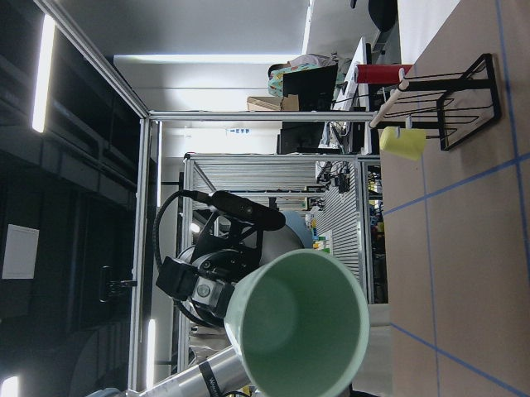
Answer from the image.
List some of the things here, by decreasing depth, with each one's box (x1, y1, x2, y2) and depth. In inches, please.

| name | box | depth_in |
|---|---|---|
| red cylinder | [355, 65, 412, 84] | 53.1 |
| black wire rack | [376, 54, 501, 151] | 33.6 |
| yellow sponge | [379, 127, 426, 160] | 33.5 |

